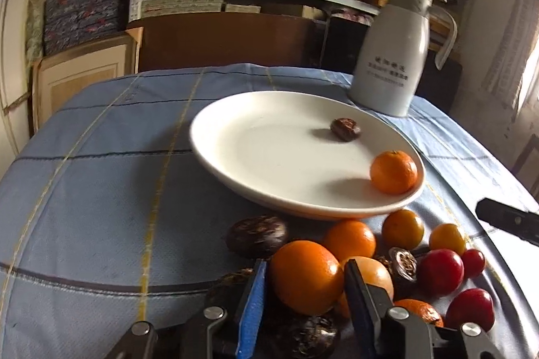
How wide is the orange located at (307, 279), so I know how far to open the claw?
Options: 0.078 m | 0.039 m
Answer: 0.039 m
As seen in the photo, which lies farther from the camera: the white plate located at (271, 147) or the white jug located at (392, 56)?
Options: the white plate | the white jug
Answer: the white jug
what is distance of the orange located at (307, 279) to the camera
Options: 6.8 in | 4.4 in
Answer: 4.4 in
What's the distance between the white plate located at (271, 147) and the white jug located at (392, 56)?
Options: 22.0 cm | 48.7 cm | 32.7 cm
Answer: 32.7 cm
